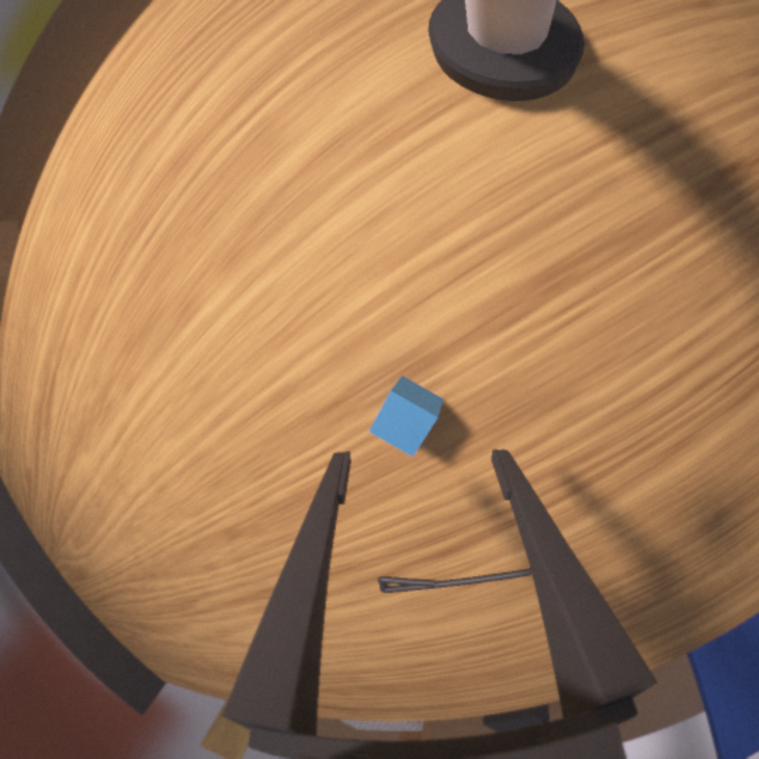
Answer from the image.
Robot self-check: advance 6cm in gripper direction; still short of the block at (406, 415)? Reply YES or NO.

NO

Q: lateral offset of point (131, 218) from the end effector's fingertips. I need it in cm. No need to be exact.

left by 24cm

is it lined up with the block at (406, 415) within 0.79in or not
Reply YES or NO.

YES

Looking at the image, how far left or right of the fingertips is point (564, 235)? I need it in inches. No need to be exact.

right by 3in

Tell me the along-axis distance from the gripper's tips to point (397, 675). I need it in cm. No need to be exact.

2cm

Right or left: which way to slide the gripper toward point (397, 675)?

left

